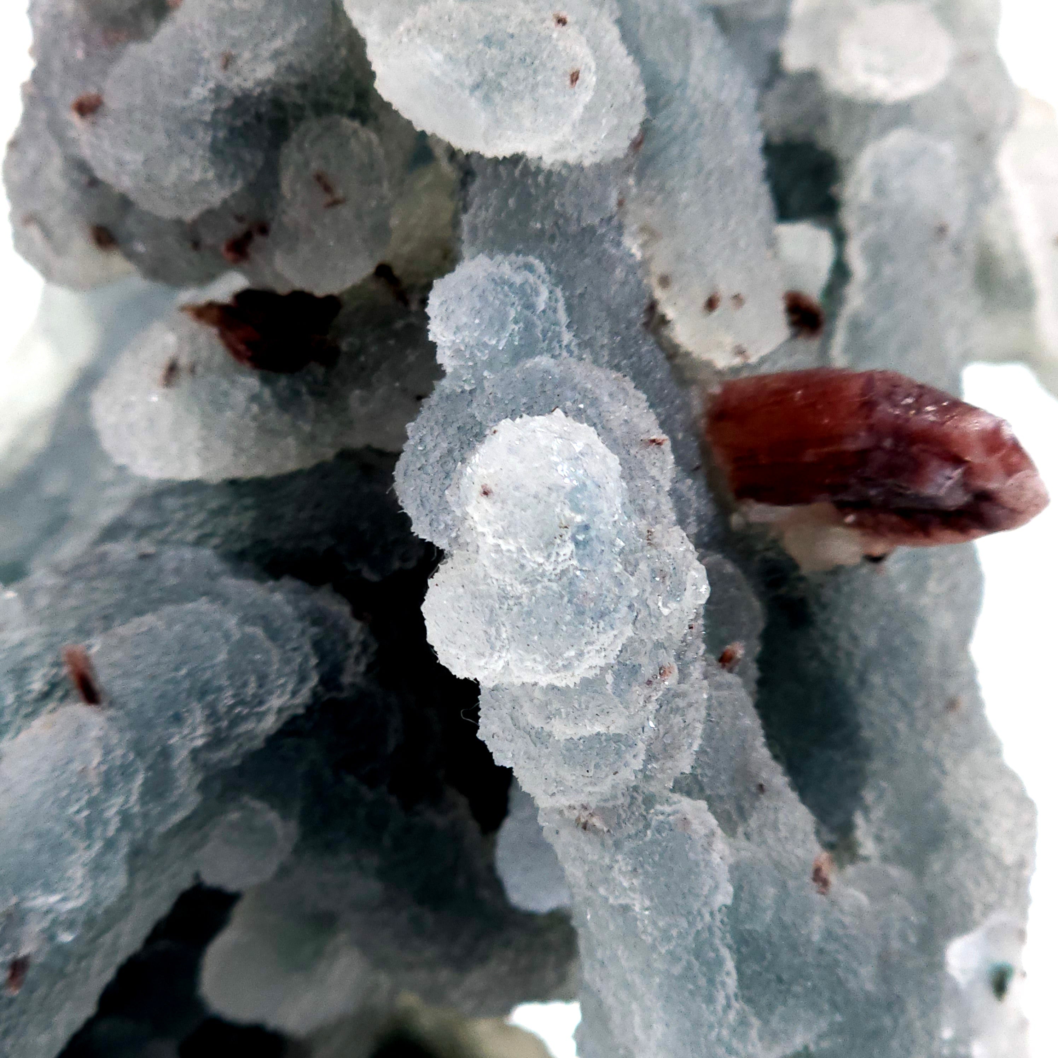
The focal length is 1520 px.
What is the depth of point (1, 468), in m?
0.088
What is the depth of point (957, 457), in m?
0.063
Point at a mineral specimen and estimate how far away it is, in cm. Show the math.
Pixel: (871, 457)
Edges: (706, 425), (1045, 492)
Apparent size = √((1045 − 706)² + (492 − 425)²) = 346 px
True size ≈ 1.5 cm
Depth = focal length × true size ÷ apparent size = 1520 × 1.5 ÷ 346 = 6.6 cm
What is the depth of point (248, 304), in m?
0.073
